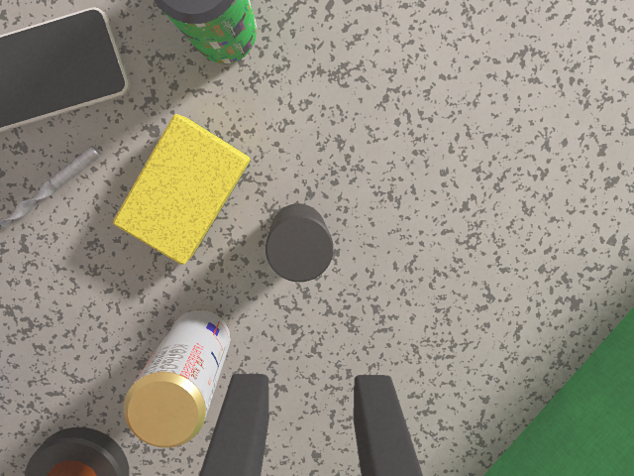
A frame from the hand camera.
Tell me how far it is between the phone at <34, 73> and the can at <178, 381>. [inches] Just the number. 10.9
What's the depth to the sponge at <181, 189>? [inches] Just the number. 14.8
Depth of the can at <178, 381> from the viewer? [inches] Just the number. 12.0
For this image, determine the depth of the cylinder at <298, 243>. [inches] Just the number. 13.5
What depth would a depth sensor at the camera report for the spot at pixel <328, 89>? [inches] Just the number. 16.0
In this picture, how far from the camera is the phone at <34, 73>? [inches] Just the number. 15.1
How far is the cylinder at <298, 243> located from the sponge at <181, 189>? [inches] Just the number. 4.2
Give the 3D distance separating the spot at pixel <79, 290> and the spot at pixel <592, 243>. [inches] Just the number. 18.1
